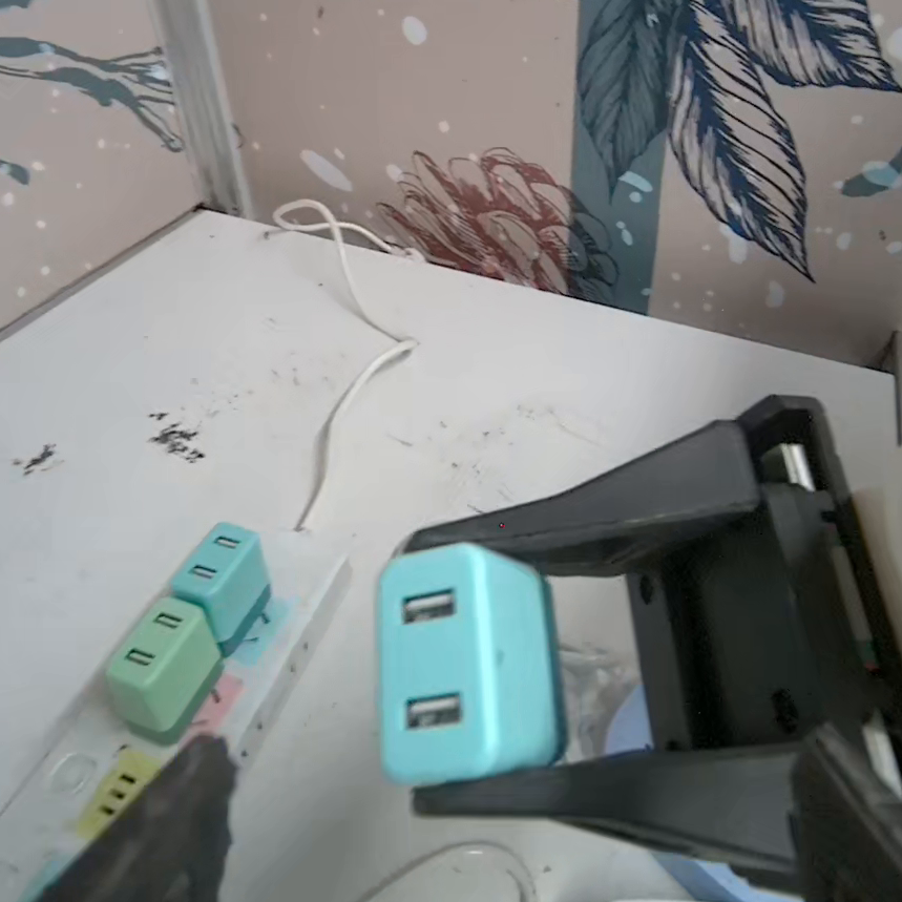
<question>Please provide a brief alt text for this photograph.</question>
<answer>Robotic gripper and USB chargers on a white surface</answer>
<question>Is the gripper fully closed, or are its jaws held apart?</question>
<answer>The gripper is partly open, with its jaws held apart around an object.</answer>
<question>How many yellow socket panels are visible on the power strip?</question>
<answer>There is one yellow socket panel visible on the power strip.</answer>
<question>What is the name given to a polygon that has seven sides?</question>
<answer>A heptagon</answer>
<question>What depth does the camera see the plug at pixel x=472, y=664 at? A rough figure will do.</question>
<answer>roughly 5 inches</answer>
